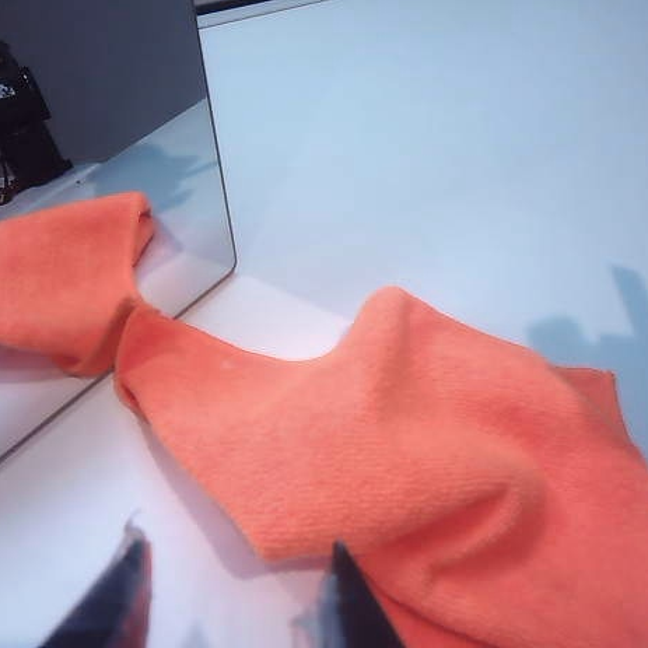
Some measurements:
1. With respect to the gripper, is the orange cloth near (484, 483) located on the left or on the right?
Right.
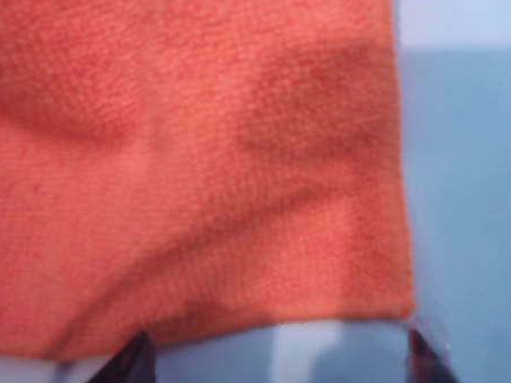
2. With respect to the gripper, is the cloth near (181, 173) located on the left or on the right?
Left.
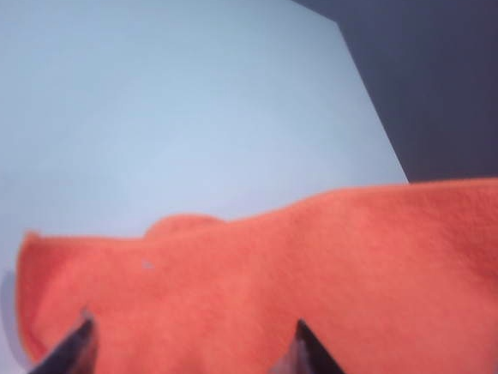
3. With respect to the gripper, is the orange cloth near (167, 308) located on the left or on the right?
Left.
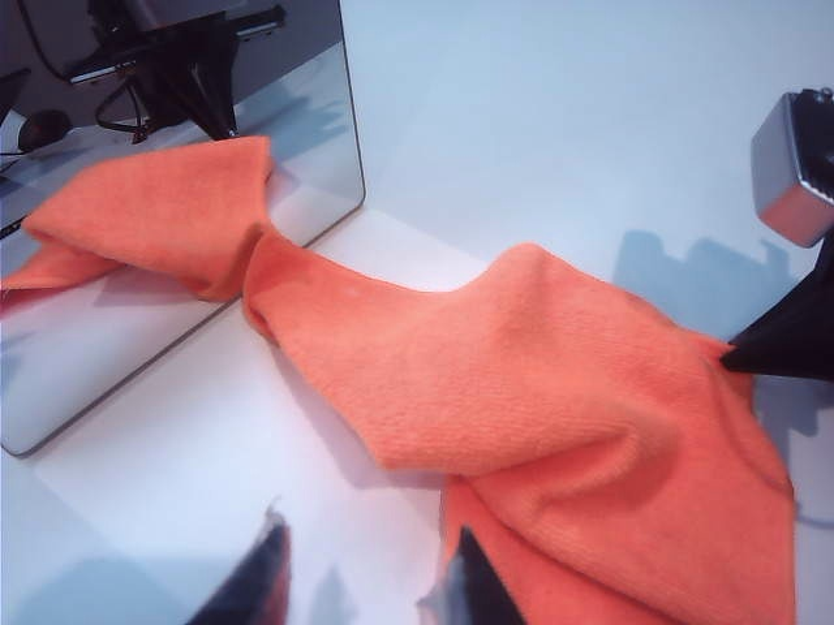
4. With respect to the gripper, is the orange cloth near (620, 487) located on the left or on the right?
Right.
